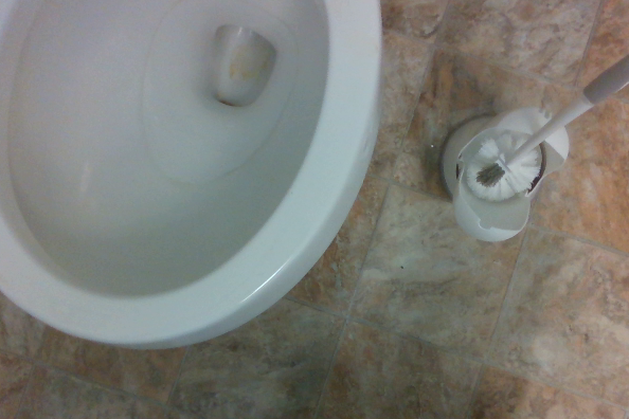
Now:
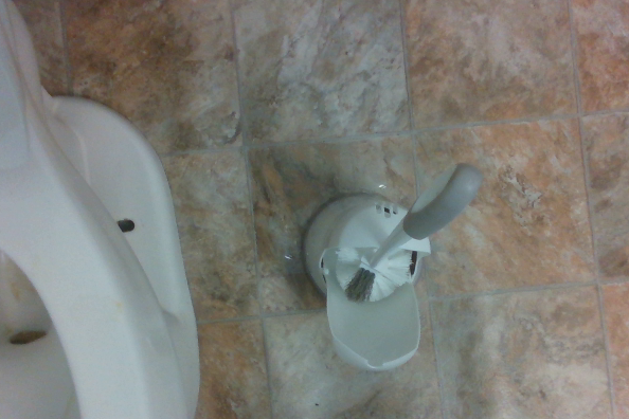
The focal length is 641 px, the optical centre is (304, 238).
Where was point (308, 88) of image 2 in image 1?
[505, 19]
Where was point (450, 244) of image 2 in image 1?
[565, 189]
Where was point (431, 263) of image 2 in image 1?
[543, 198]
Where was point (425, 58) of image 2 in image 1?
[609, 34]
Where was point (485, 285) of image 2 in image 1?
[578, 232]
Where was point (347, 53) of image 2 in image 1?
[548, 5]
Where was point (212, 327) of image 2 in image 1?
hidden
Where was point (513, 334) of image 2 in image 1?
[583, 280]
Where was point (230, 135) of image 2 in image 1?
[426, 32]
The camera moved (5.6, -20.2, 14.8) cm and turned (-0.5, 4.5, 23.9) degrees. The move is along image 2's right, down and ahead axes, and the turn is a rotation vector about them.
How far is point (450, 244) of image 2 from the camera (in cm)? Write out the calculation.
Same point in image 1: (565, 189)
Lens distortion: small
Corrected for the turn = (565, 189) rotated by (0.5, -4.5, -23.9) degrees = (468, 96)
Disparity in y = 96 − 244 = -148 px
Pixels from centre = 96 − 238 = -142 px
Depth = (focal length × move down − pixels from centre × move ahead) / disparity = (641 × (-20.2) − (-142) × 14.8) / (-148) = (-12948.2 − (-2101.6)) / (-148) = -10846.6 / (-148) = 73.3 cm
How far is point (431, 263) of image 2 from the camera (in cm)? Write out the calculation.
Same point in image 1: (543, 198)
Lens distortion: small
Corrected for the turn = (543, 198) rotated by (0.5, -4.5, -23.9) degrees = (452, 112)
Disparity in y = 112 − 263 = -151 px
Pixels from centre = 112 − 238 = -126 px
Depth = (focal length × move down − pixels from centre × move ahead) / disparity = (641 × (-20.2) − (-126) × 14.8) / (-151) = (-12948.2 − (-1864.8)) / (-151) = -11083.4 / (-151) = 73.4 cm
